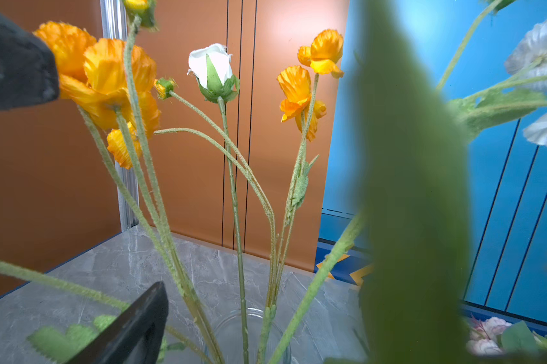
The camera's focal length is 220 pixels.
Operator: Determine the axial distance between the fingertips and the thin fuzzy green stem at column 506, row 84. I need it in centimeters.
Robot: Estimated 8.7cm.
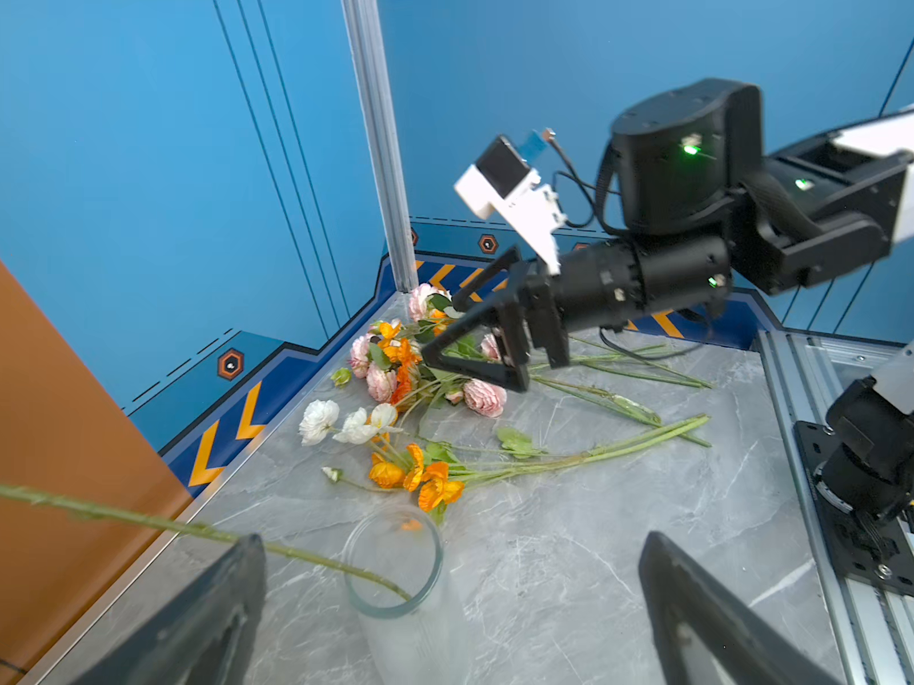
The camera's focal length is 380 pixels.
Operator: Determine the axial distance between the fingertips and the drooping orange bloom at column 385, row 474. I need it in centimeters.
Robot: Estimated 31.3cm.
